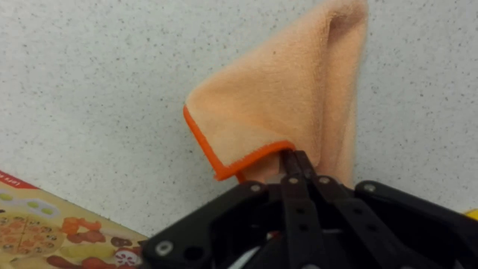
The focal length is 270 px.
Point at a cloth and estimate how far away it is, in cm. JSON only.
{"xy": [273, 105], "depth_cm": 18.8}
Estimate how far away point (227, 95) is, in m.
0.193
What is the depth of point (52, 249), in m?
0.205
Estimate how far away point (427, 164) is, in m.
0.226
